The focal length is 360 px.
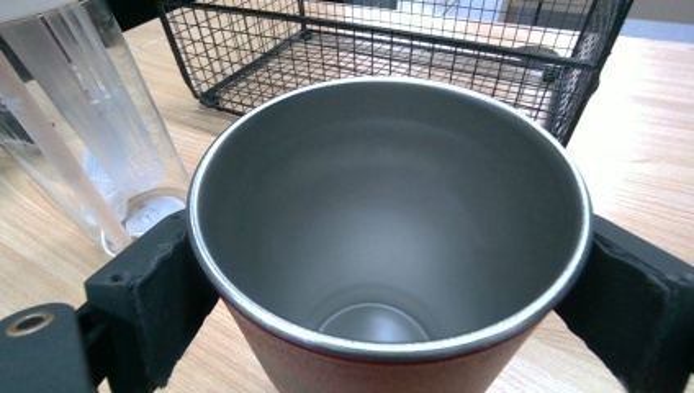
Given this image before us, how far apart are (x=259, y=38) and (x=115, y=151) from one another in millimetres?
358

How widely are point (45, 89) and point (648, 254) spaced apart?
0.205 metres

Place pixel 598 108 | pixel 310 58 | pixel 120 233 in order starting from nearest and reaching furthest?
pixel 120 233 < pixel 598 108 < pixel 310 58

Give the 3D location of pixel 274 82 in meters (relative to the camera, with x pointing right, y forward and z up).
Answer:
(-0.078, 0.386, 0.123)

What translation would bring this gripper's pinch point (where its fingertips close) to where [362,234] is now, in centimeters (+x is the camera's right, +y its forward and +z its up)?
(-0.3, 2.3, -0.8)

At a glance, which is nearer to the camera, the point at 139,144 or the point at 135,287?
the point at 135,287

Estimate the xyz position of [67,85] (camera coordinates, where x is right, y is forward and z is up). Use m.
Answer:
(-0.119, 0.150, 0.047)

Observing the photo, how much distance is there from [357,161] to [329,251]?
0.036m

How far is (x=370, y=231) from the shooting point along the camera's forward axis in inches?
5.30

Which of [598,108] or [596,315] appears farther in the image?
[598,108]

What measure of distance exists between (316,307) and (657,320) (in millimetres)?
100

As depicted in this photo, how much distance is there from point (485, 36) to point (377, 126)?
16.26 inches

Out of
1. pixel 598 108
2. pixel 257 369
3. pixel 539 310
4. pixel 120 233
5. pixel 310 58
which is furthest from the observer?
pixel 310 58

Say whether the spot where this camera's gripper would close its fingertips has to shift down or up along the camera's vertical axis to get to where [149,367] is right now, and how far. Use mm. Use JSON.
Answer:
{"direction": "down", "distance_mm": 24}

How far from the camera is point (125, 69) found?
6.77 inches

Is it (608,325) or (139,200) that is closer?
(608,325)

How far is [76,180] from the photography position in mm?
174

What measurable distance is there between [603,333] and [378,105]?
77 mm

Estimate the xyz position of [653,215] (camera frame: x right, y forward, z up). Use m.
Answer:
(0.203, 0.233, -0.013)

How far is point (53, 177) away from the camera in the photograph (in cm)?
17.4

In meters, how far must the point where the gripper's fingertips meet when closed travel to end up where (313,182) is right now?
0.023

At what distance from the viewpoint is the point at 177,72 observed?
423 mm

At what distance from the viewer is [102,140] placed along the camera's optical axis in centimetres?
17.0

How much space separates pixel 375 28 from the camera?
8.30 inches

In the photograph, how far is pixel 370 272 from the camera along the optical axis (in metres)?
0.141

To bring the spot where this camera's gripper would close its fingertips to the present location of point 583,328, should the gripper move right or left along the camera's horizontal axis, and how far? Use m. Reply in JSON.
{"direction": "right", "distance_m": 0.041}

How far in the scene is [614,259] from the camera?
0.067 m
